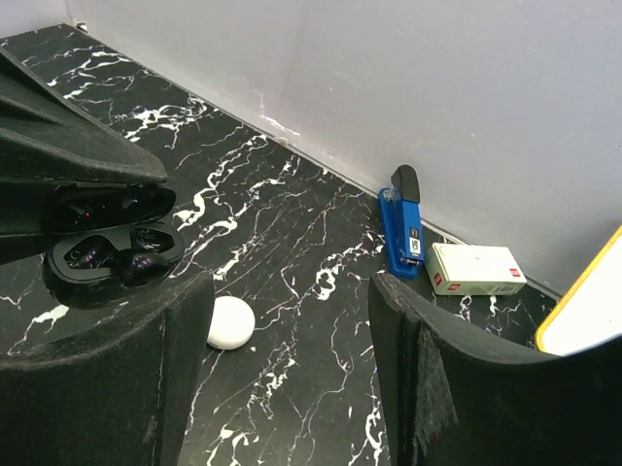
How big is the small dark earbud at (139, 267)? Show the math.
True span ≈ 1.9 cm
Opposite edges: (113, 267), (169, 267)
Span in pixels = 169 − 113 = 56 px
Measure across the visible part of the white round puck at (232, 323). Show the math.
True span ≈ 4.7 cm
Opposite edges: (227, 349), (237, 298)
Span in pixels = √((237 − 227)² + (349 − 298)²) = 52 px
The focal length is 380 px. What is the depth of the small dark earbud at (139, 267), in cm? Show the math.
Depth = focal length × true span / span in pixels = 380 × 1.9 / 56 = 12.9 cm
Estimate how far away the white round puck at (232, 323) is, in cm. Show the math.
Depth = focal length × true span / span in pixels = 380 × 4.7 / 52 = 34.3 cm
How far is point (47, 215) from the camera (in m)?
0.128
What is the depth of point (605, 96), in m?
0.393
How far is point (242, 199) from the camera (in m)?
0.467
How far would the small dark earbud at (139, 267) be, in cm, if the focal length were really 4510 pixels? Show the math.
Depth = focal length × true span / span in pixels = 4510 × 1.9 / 56 = 153.0 cm
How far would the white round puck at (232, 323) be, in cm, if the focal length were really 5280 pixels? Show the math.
Depth = focal length × true span / span in pixels = 5280 × 4.7 / 52 = 477.2 cm
